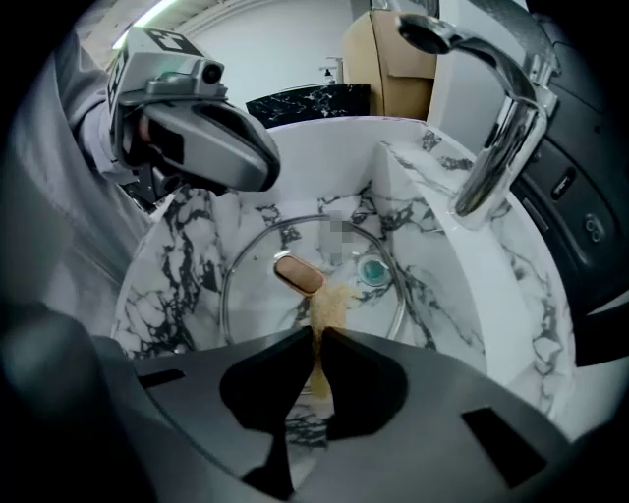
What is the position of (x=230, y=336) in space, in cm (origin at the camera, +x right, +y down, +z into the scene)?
(-14.5, 13.7, 21.1)

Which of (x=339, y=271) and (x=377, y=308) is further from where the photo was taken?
(x=339, y=271)

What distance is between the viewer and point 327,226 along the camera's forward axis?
1.004 feet

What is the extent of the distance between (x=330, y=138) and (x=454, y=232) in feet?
0.809

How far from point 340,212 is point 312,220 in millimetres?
67

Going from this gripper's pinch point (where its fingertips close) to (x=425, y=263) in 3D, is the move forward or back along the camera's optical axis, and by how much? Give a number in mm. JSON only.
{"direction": "forward", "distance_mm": 55}

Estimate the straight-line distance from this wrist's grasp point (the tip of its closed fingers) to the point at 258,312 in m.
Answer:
0.159

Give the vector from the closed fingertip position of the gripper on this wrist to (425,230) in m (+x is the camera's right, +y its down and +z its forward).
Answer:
(0.138, -0.083, 0.049)

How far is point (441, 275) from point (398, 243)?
0.354 feet

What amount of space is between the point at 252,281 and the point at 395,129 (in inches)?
15.36

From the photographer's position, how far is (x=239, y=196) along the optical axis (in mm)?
327

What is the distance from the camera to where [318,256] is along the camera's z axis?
272 millimetres

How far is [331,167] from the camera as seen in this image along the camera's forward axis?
283mm

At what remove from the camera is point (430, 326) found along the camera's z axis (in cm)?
14.9

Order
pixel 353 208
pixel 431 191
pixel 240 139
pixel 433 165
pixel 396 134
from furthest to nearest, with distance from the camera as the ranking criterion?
pixel 353 208, pixel 396 134, pixel 433 165, pixel 431 191, pixel 240 139

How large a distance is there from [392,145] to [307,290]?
28.6 centimetres

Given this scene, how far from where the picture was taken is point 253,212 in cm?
35.1

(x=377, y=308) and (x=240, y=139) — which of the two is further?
(x=377, y=308)

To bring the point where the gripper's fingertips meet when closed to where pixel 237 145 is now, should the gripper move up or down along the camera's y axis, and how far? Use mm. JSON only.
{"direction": "up", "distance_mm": 115}

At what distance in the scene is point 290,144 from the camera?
23.5 centimetres

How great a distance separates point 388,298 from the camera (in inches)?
8.75

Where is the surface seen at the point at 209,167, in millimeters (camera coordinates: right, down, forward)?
(-63, -52, 69)

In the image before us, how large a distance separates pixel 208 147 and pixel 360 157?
0.941 feet

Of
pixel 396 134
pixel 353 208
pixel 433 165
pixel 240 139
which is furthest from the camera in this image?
pixel 353 208

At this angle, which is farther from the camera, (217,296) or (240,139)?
(217,296)

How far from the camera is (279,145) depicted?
23.4 centimetres

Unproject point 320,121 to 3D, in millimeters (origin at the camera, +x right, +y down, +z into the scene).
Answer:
(7, -232, 205)
